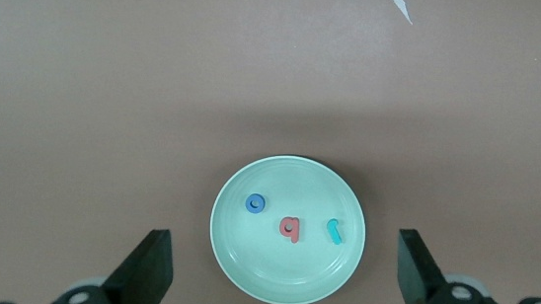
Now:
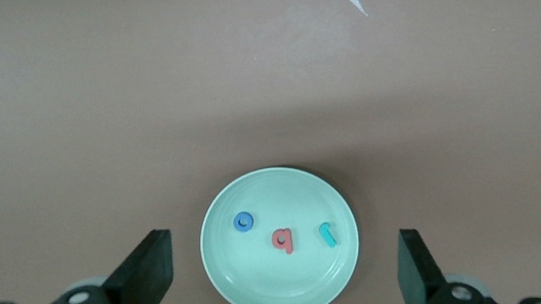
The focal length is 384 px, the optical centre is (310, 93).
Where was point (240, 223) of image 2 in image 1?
[252, 204]
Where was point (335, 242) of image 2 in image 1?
[340, 240]
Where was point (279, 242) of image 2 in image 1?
[286, 230]
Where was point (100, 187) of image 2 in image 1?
[124, 145]
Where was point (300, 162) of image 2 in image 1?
[319, 155]
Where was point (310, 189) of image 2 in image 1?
[326, 183]
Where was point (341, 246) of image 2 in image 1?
[345, 244]
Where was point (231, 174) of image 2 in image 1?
[251, 155]
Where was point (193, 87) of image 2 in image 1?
[229, 65]
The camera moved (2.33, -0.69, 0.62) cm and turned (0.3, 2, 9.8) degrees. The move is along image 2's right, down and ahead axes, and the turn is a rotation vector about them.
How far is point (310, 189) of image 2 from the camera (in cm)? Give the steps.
Match in image 1: (326, 183)
Lens distortion: small
Without the rotation = (326, 183) rotated by (-0.3, -2, -9.8) degrees = (328, 182)
Disparity in x = 328 − 310 = 18 px
Pixels from centre = 328 − 310 = 18 px
Depth = (focal length × move right − pixels from centre × move ahead) ÷ disparity = (384 × 2.33 − 18 × 0.62) ÷ 18 = (894.72 − 11.16) ÷ 18 = 883.56 ÷ 18 = 49.1 cm
